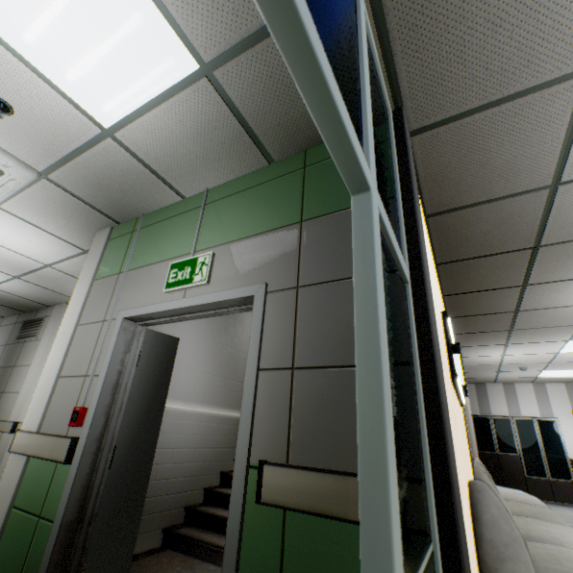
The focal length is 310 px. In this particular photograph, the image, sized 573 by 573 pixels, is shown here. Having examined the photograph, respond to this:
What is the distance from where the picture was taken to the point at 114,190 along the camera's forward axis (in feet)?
9.78

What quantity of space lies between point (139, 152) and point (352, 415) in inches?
99.7

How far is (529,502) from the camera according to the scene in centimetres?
434

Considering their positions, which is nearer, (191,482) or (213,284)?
(213,284)

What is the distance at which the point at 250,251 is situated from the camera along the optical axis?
2255 millimetres

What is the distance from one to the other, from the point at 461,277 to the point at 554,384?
8.84 m

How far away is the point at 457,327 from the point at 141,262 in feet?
17.9

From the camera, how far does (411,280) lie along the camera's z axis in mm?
1547

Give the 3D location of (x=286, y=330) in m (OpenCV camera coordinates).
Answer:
(0.00, 0.26, 1.82)

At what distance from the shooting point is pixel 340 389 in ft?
4.99

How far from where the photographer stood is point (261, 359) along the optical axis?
182 cm

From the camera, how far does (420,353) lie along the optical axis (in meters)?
1.38

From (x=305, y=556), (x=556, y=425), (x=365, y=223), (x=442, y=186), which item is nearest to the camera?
(x=365, y=223)

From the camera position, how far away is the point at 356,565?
1199 mm

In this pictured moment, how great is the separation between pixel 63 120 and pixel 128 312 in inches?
60.2

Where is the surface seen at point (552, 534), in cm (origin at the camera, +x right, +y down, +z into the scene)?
(234, 218, 266)

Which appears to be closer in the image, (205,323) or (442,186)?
(442,186)

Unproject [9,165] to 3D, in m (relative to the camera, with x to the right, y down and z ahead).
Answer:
(-2.42, -1.05, 2.71)

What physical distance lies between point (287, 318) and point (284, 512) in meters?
0.97

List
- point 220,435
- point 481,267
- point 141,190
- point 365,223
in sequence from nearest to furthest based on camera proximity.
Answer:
point 365,223 → point 141,190 → point 481,267 → point 220,435

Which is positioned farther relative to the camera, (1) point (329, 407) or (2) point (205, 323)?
(2) point (205, 323)

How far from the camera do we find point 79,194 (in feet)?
10.1

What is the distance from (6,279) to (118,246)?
3411 mm
